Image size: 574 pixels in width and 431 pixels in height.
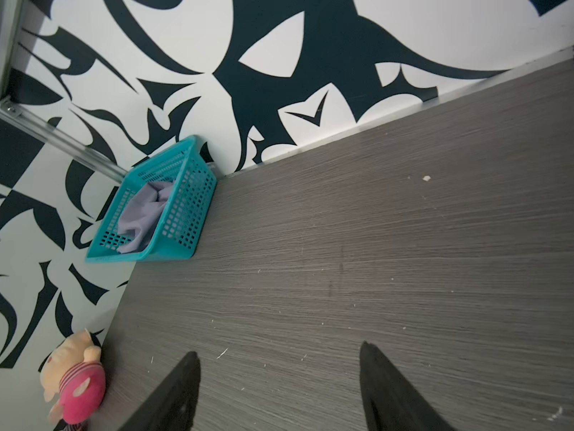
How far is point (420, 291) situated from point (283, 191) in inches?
10.33

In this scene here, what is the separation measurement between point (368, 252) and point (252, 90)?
31.2cm

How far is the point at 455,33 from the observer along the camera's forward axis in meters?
0.297

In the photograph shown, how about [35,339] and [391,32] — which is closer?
[391,32]

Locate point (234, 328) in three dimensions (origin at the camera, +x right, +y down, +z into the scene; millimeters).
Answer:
(-81, 161, 364)

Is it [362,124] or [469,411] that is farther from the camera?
[362,124]

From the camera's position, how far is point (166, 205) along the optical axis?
439 mm

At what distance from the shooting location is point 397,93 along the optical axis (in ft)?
1.209

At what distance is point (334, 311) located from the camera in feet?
0.945

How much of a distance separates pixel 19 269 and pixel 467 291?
833mm

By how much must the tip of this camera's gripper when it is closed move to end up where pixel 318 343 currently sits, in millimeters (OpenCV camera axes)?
(39, 89, 189)

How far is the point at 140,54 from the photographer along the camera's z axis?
39.2 centimetres

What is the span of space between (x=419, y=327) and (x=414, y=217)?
11.2cm

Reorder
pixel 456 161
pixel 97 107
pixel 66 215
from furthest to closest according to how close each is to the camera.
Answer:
pixel 66 215 → pixel 97 107 → pixel 456 161

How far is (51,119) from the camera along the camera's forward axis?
56.5 cm

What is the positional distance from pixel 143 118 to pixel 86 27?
0.545 ft

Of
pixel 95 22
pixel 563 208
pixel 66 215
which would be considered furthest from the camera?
pixel 66 215

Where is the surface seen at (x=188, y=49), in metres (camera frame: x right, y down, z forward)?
(-0.153, -0.241, 0.373)

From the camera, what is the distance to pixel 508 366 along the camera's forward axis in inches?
7.52

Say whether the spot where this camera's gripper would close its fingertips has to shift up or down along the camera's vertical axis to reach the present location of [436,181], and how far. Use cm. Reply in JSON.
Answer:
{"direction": "up", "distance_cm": 8.8}

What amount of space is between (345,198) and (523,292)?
20.4 cm

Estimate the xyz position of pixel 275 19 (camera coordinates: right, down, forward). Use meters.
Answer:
(-0.016, -0.241, 0.319)

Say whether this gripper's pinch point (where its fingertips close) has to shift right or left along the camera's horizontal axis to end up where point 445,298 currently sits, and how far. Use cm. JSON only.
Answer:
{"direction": "right", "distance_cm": 15.4}

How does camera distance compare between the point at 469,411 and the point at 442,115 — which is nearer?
the point at 469,411

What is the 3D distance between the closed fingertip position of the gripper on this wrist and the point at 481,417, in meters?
0.202

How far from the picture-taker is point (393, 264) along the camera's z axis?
10.79 inches

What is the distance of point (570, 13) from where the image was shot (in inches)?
10.43
